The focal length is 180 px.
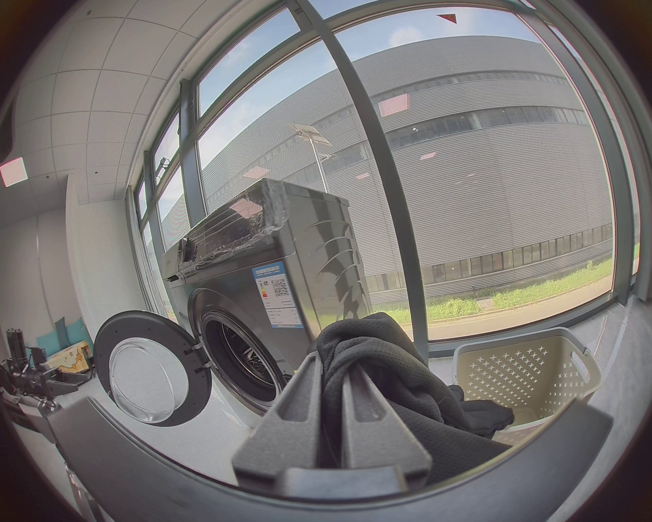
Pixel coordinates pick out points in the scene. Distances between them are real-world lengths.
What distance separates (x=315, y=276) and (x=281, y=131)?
1014 mm

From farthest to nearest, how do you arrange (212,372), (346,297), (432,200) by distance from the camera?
(432,200) > (212,372) > (346,297)

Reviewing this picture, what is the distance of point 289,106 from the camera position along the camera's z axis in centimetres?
82.8

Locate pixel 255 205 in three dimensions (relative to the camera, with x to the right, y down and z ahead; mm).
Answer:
(-104, -81, 245)

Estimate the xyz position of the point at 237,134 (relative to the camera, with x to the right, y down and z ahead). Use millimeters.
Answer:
(-654, -927, 1040)

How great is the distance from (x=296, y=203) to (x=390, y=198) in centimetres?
46.4

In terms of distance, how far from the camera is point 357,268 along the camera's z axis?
54.2cm

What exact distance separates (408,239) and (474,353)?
0.447 metres

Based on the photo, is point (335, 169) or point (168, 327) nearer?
point (168, 327)

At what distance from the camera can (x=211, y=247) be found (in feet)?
1.013

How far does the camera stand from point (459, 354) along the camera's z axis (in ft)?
1.228

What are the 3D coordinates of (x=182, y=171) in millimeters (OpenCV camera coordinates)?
(-1294, -801, 1203)

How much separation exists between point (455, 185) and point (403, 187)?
0.218m

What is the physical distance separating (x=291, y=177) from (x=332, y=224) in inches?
26.01

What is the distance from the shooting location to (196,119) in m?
1.167

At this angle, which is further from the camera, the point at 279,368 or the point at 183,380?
the point at 183,380

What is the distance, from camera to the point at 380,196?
75.5 cm

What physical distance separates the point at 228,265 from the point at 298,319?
16.6 centimetres

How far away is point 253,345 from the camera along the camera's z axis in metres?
0.343

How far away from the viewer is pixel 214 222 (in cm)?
30.1

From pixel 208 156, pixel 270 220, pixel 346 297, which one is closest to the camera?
pixel 270 220

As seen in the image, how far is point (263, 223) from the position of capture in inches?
9.39

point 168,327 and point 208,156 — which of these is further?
point 208,156
